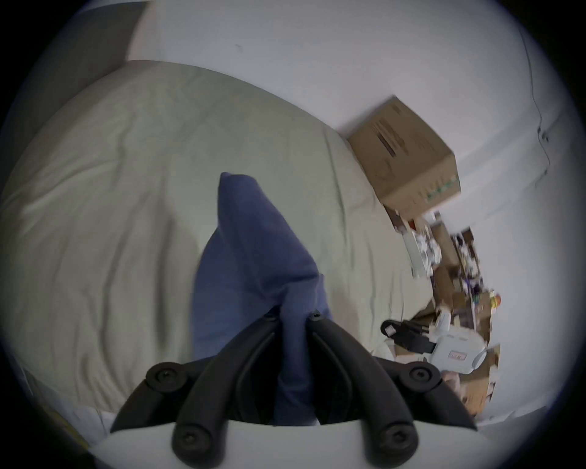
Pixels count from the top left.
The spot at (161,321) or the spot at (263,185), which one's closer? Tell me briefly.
Should be the spot at (161,321).

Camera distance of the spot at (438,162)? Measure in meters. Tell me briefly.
It's 0.583m away.

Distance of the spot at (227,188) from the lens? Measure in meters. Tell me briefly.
It's 0.123m away.

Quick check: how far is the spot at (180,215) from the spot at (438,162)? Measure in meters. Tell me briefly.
My estimate is 0.981m.

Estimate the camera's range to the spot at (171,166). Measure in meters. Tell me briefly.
The camera is 0.264m from the spot at (171,166).

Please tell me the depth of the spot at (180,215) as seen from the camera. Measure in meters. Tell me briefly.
The camera is 0.243m from the spot at (180,215).

